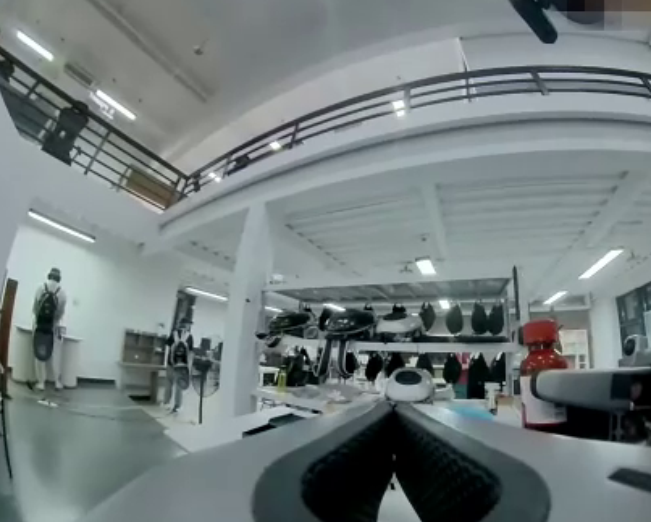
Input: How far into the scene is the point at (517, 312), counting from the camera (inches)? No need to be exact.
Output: Maybe 40 in.
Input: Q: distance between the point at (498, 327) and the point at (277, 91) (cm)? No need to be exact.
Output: They're about 469 cm apart.
